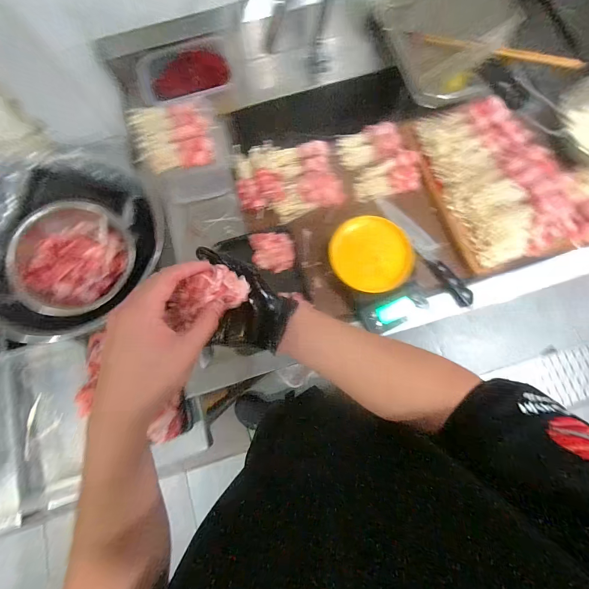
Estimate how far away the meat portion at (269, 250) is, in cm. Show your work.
Opposite edges: (252, 253), (295, 253)
Real size ≈ 8.4 cm
Size in pixels = 295 − 252 = 43 px
Focal length ≈ 310 px
Distance = focal length × real size ÷ size in pixels = 310 × 8.4 ÷ 43 = 60.6 cm
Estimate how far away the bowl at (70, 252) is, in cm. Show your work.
Opposite edges: (4, 258), (135, 258)
Real size ≈ 23.1 cm
Size in pixels = 135 − 4 = 131 px
Distance = focal length × real size ÷ size in pixels = 310 × 23.1 ÷ 131 = 54.7 cm
